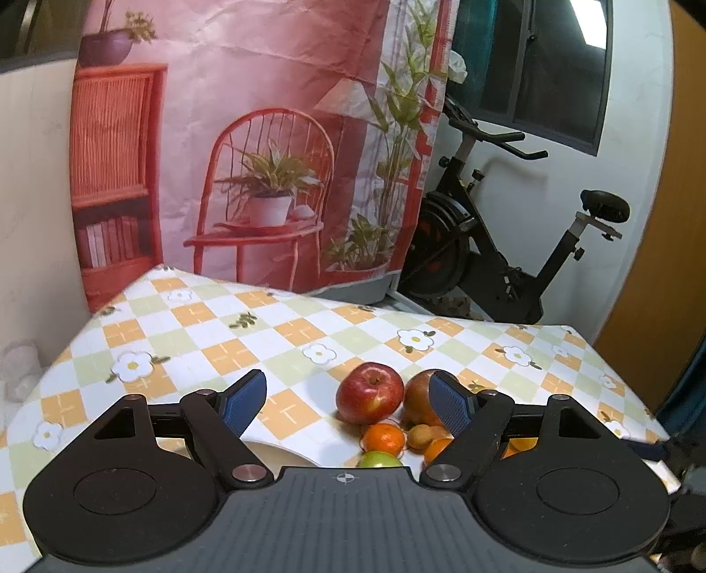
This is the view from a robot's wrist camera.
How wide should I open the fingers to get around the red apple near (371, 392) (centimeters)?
7.0cm, roughly.
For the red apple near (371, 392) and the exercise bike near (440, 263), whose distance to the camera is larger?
The exercise bike is further away.
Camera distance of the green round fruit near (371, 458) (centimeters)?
Estimated at 24.7cm.
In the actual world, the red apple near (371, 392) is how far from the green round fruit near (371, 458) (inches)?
It comes to 2.7in.
